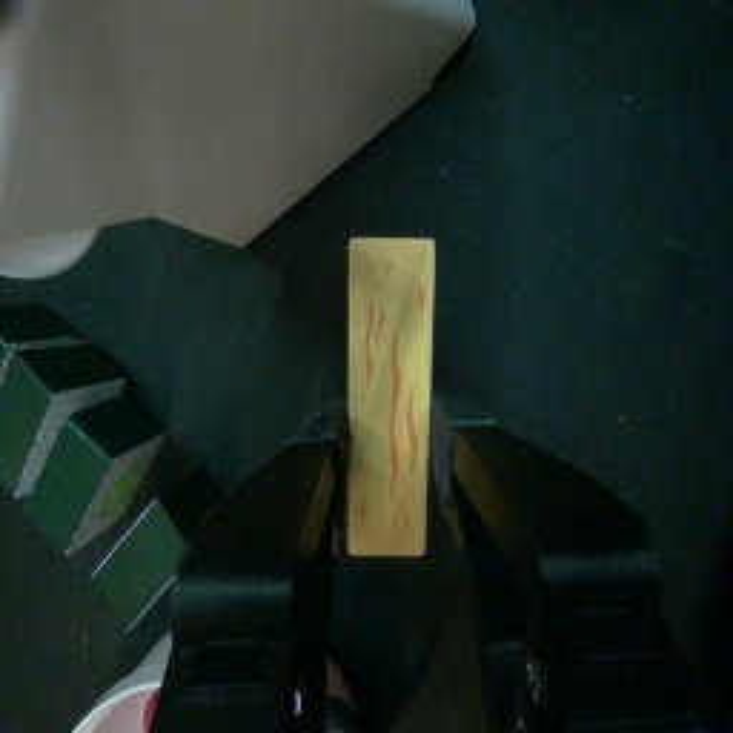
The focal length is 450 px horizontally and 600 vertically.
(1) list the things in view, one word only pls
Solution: Blocks
(2) In terms of depth, which comes first from the camera: point (118,282) or point (694,78)?
Solution: point (694,78)
(3) how far is point (493,282) from the yellow strip block at (390,382) in real life
Solution: 0.080m
(4) distance from camera to the yellow strip block at (390,382)?
Solution: 0.127m
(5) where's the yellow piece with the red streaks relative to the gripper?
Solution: It's between the two black gripper jaws.
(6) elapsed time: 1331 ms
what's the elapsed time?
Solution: 1331 ms
(7) How far does point (493,282) lie from the point of view of this shot?
Solution: 0.186m
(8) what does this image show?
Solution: A wrist-camera view of a dark surface with black gripper jaws around a yellow block with red streaks, green blocks to the left and a large pale object at the top left.
